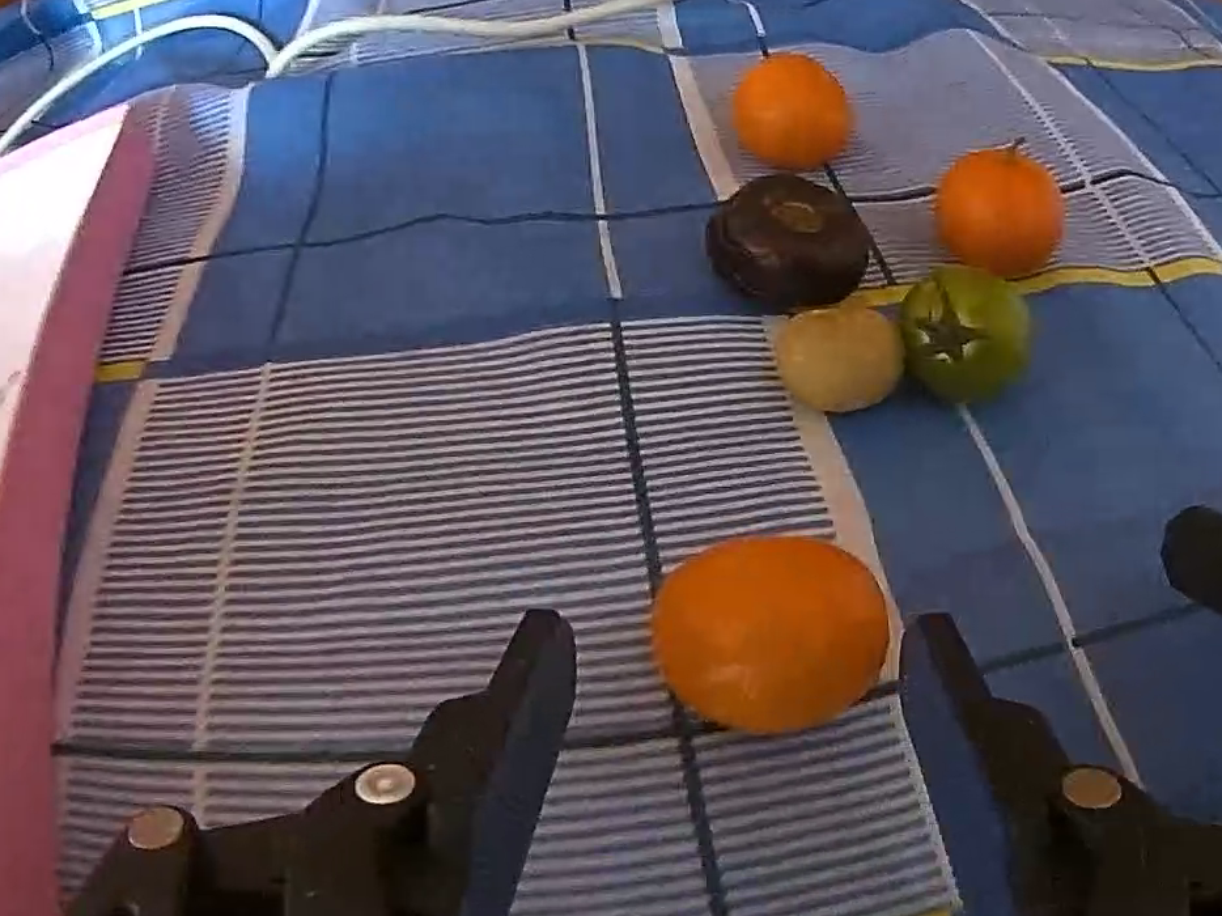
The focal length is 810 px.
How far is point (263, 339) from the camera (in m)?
0.184
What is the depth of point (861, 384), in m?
0.174
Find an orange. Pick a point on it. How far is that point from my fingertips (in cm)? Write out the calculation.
Where the fingertips would meet: at (731, 625), depth ≈ 13.1 cm
Orange: at (766, 630), depth ≈ 12.0 cm
Forward = object depth − fingertip depth = 12.0 − 13.1 = -1.1 cm
Right of the fingertips ≈ 0.5 cm
Down from the fingertips ≈ -0.2 cm
Straight-line distance = √(forward² + right² + down²) = √((-1.1)² + 0.5² + (-0.2)²) = 1.2 cm
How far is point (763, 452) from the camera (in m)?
0.174
